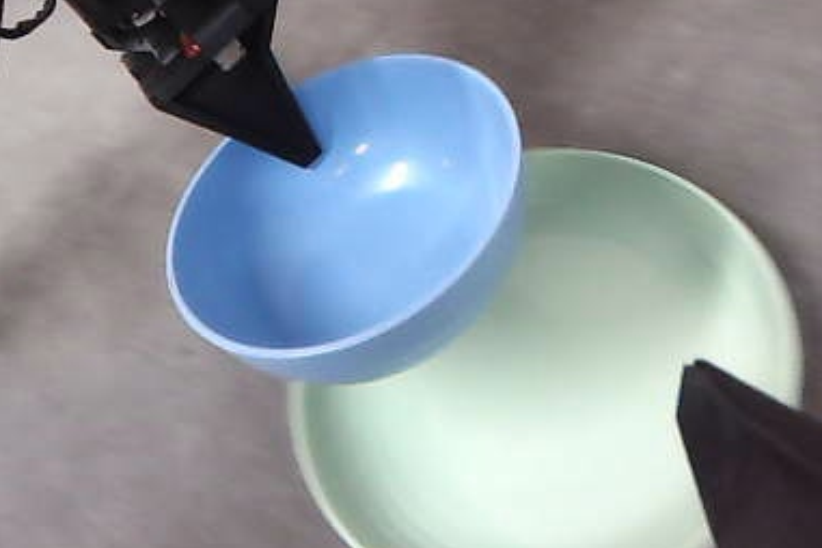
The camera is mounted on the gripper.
- Please estimate how far the green plate seen at (508,477) lies ahead of the gripper tips along its pointing axis. (Unit: meters)
- 0.209 m
- Which direction and how far sideways to align the fingertips with the blue bowl seen at (339,270)? (Unit: meters)
- 0.007 m right
- Is the gripper going to be short of the blue bowl seen at (339,270) even after moving 0.4 m in the direction it points?
- No
- What is the lateral distance, with direction, from the gripper tips to the green plate seen at (508,477)? (Unit: meters)
- 0.073 m right
- Looking at this wrist-camera photo, should the end effector go up or down to be pointed right at the green plate seen at (508,477)?
- Down
